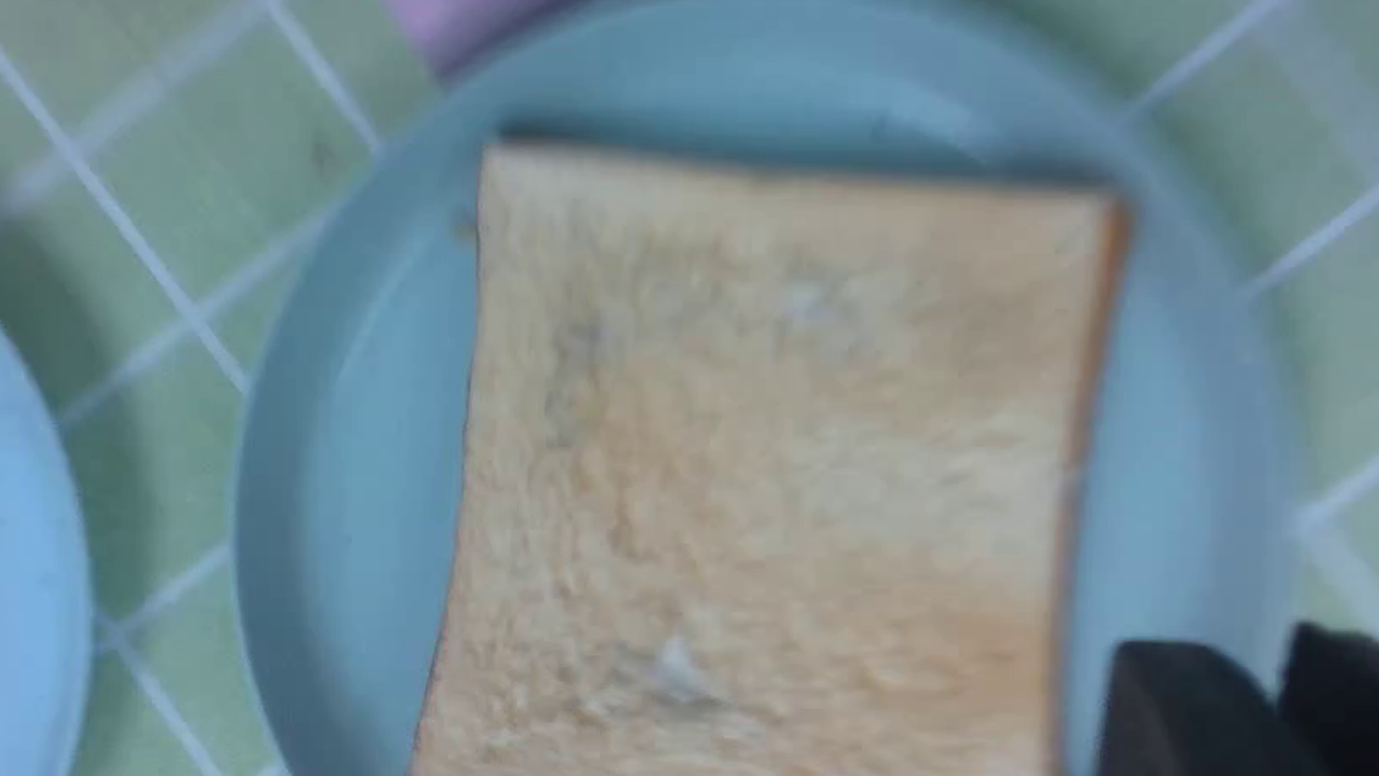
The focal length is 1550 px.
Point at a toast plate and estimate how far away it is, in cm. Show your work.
Position in the image: (792, 71)
Endpoints: (238, 472), (1290, 472)
Span in the image = 1290 − 238 = 1052 px
True span ≈ 19.4 cm
Depth = focal length × true span / span in the image = 1550 × 19.4 / 1052 = 28.6 cm
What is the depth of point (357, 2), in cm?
30.6
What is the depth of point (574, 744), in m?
0.263
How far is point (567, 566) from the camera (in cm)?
26.4
